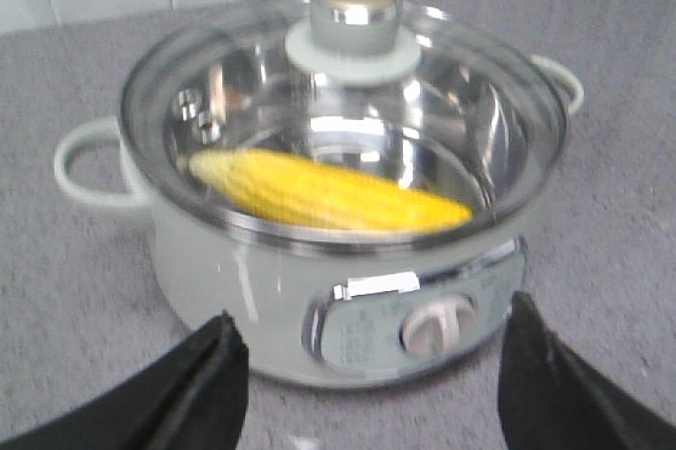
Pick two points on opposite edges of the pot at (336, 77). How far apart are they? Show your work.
Actual size ≈ 22.5 cm
Opposite edges: (124, 89), (523, 269)
Apparent size = √((523 − 124)² + (269 − 89)²) = 438 px
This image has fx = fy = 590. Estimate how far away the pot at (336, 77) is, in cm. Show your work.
Depth = focal length × actual size / apparent size = 590 × 22.5 / 438 = 30.3 cm
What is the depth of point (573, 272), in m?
0.425
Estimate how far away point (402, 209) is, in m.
0.324
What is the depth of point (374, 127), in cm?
43.1
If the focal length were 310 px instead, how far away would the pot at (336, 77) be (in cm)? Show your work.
Depth = focal length × actual size / apparent size = 310 × 22.5 / 438 = 15.9 cm
